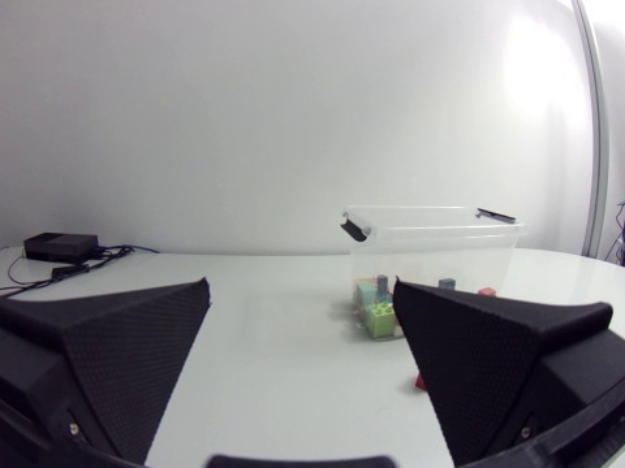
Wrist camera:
How far apart, point to point, are the spot at column 447, row 320 and the spot at column 328, row 415? I need it in inches. Digits only.

10.6

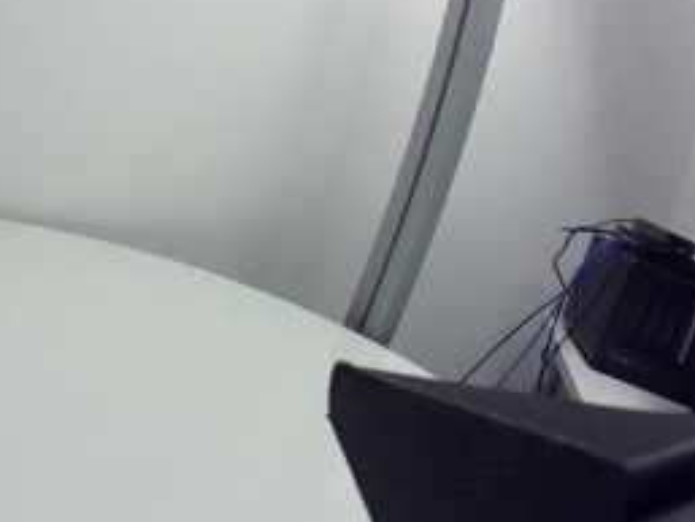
How far apart, point to point, are the spot at column 609, row 147 and the spot at column 39, row 436? I need it in inches. Digits only.

53.1

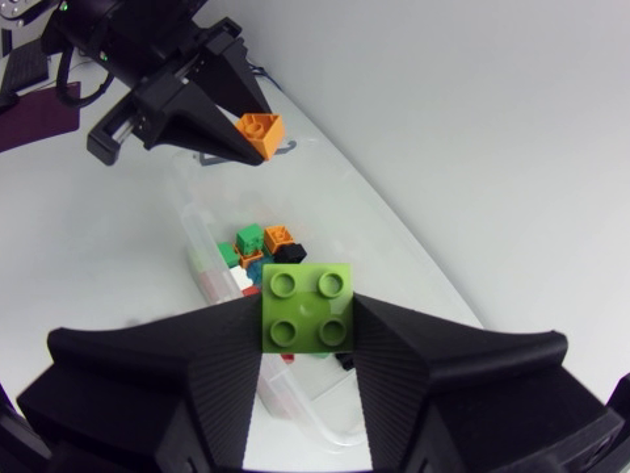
How far apart, point to point, are the spot at column 271, row 329 and the spot at column 487, row 302? I need it in inches. Digits only.

21.9

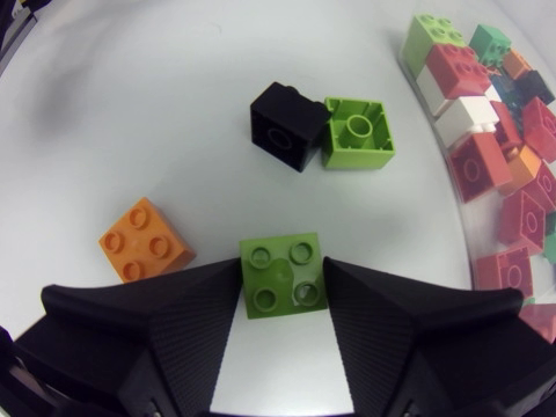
How far apart, point to point, are the spot at column 375, row 151 and the spot at column 433, row 64? I need it in inches. Digits only.

3.2

